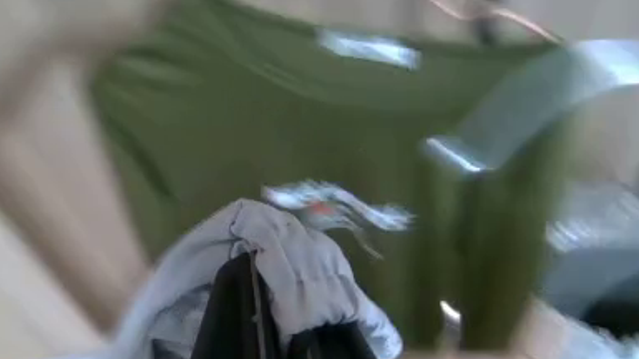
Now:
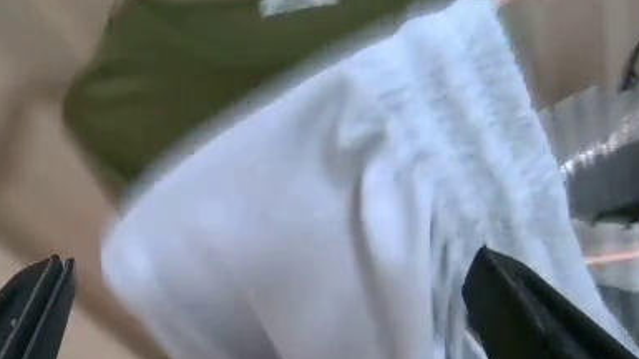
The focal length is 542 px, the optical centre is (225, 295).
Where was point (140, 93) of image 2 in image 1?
[177, 86]
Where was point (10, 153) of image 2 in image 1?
[20, 99]
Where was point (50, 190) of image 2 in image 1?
[53, 146]
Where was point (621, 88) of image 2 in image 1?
out of view
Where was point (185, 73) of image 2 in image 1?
[231, 83]
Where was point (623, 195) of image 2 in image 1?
[605, 292]
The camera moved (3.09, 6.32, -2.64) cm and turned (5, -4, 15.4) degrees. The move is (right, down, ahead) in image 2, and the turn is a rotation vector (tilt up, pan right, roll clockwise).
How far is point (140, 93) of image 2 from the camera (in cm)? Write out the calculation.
Same point in image 1: (177, 86)
Lens distortion: small
With the camera's turn undone = (177, 86) rotated by (-5, 4, -15.4) degrees = (170, 154)
Disparity in y = 154 - 93 = 61 px
Pixels from centre = 154 - 295 = -141 px
Depth = (focal length * move down - pixels from centre * move ahead) / disparity = (542 * 6.32 - (-141) * (-2.64)) / 61 = (3425.44 - 372.24) / 61 = 3053.2 / 61 = 50.1 cm
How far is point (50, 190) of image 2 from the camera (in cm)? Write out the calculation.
Same point in image 1: (53, 146)
Lens distortion: small
With the camera's turn undone = (53, 146) rotated by (-5, 4, -15.4) degrees = (70, 242)
Disparity in y = 242 - 190 = 52 px
Pixels from centre = 242 - 295 = -53 px
Depth = (focal length * move down - pixels from centre * move ahead) / disparity = (542 * 6.32 - (-53) * (-2.64)) / 52 = (3425.44 - 139.92) / 52 = 3285.52 / 52 = 63.2 cm
